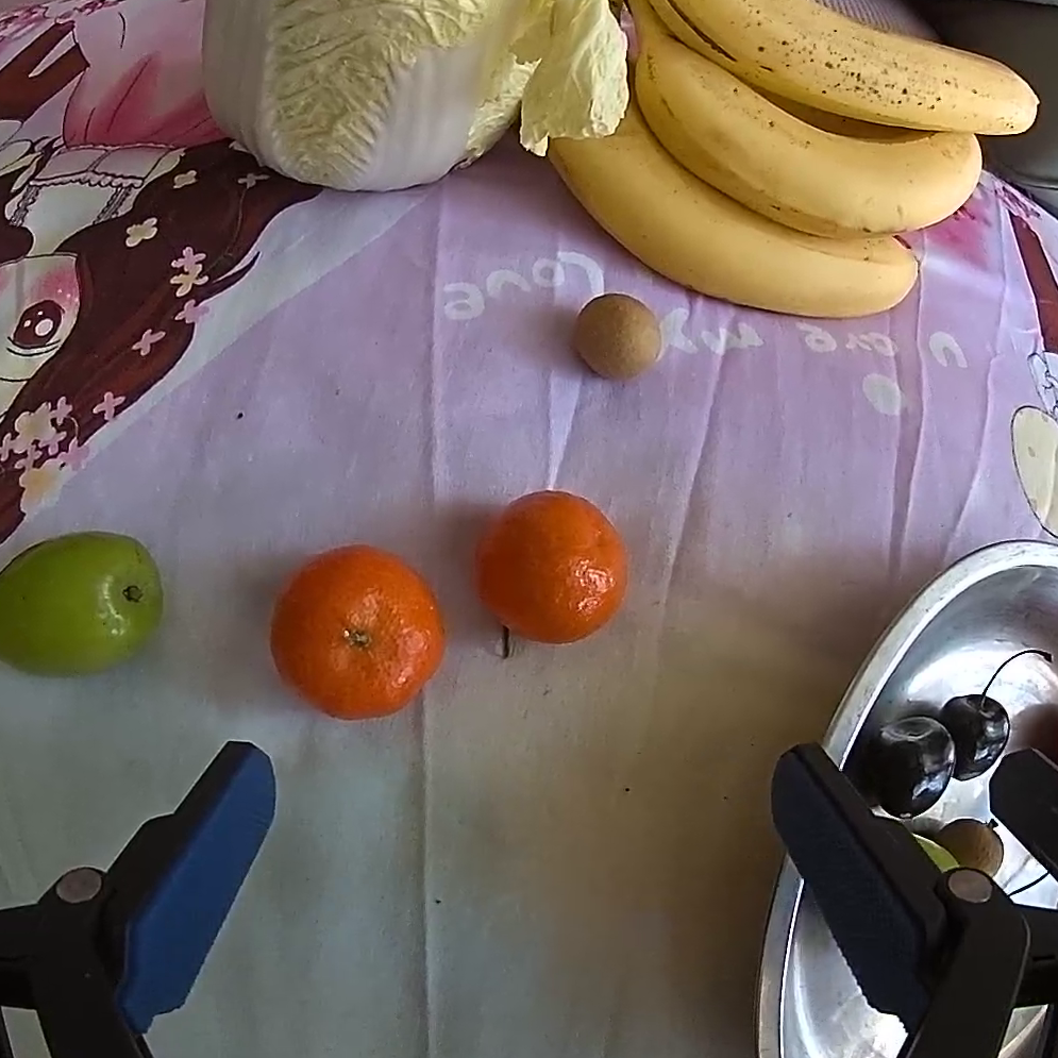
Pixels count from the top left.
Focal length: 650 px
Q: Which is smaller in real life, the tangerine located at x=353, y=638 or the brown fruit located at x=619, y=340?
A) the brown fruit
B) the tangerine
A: A
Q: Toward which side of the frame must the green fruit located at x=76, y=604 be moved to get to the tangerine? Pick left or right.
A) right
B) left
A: A
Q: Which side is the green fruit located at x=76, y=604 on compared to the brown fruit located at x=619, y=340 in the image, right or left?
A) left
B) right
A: A
